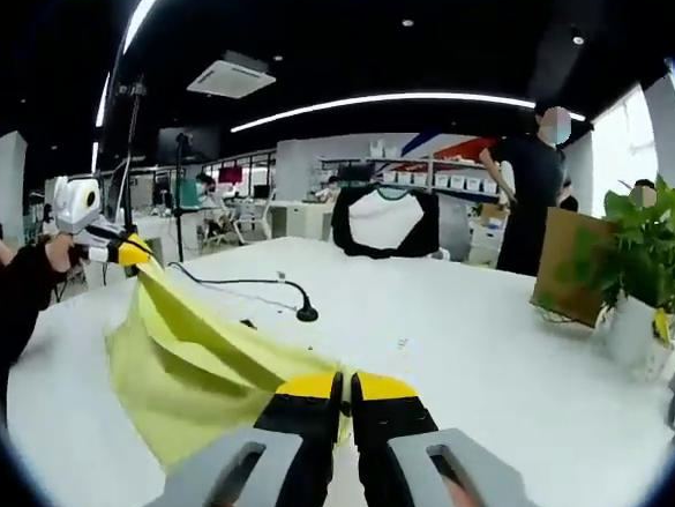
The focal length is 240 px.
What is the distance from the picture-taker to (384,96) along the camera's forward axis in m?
3.195

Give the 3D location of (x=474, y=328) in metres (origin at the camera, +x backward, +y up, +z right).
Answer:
(-0.378, -0.136, 0.249)

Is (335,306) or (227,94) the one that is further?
(227,94)

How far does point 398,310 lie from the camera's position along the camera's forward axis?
45.4 cm

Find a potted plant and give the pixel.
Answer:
(651, 262)

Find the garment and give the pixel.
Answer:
(200, 365)

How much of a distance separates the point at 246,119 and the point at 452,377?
18.101ft

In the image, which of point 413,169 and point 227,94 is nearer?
point 227,94

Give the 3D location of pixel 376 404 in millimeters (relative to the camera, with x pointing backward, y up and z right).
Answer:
(-74, -54, 14)

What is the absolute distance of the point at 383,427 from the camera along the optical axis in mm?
60

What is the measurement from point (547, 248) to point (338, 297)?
532 mm

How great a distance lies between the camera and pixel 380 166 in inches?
197.88

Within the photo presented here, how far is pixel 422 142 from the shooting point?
15.077 feet

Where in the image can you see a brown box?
(563,292)

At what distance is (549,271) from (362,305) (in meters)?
0.480

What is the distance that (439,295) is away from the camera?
0.528 m

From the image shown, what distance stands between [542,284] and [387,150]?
201.28 inches

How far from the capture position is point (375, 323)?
40.4 centimetres

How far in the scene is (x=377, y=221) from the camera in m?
0.998

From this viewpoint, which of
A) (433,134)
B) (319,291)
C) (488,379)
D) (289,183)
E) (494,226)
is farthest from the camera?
(289,183)
